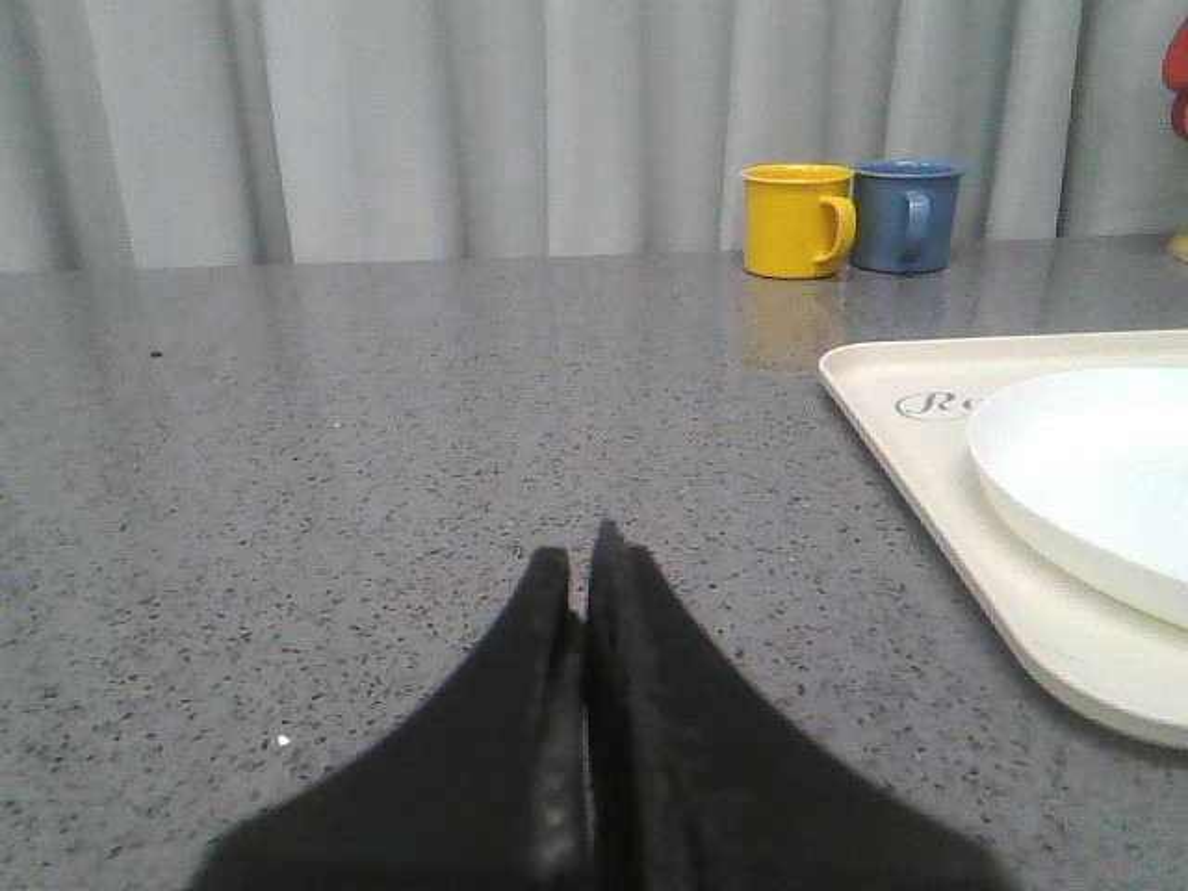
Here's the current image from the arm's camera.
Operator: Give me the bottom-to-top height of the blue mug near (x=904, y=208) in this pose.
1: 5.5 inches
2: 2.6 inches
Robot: 2
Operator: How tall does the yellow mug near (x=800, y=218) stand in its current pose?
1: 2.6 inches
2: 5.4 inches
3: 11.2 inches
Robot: 1
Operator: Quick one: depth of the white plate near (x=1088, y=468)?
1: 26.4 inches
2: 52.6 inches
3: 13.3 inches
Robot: 3
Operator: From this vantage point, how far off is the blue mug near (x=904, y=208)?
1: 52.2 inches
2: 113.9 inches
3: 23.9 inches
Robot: 3
